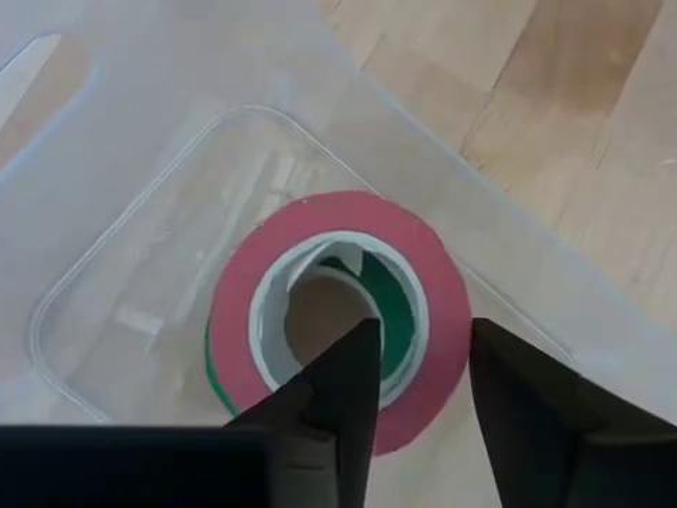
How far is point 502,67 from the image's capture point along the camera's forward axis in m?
0.173

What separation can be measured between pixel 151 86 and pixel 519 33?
0.459 ft

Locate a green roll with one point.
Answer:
(404,313)

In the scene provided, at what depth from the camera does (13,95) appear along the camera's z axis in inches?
6.43

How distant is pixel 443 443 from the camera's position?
0.162 metres

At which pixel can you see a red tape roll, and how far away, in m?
[279,268], 0.110 m

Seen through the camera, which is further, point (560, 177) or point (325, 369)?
point (560, 177)

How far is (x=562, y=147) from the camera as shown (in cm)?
17.2

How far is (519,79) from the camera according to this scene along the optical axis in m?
0.173

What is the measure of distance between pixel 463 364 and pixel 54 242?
0.457ft

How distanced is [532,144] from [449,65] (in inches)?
1.75

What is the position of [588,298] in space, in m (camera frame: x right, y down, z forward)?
(0.097, 0.017, 0.169)

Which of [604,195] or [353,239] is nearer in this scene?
[353,239]

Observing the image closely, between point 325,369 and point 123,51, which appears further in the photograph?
point 123,51

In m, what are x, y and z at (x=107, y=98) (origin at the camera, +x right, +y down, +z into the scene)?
(-0.079, -0.054, 0.165)

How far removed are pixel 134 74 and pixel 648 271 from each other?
0.206 metres

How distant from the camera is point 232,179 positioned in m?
0.165

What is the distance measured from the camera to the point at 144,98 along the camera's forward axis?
165mm

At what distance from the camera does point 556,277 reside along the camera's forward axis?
0.168m
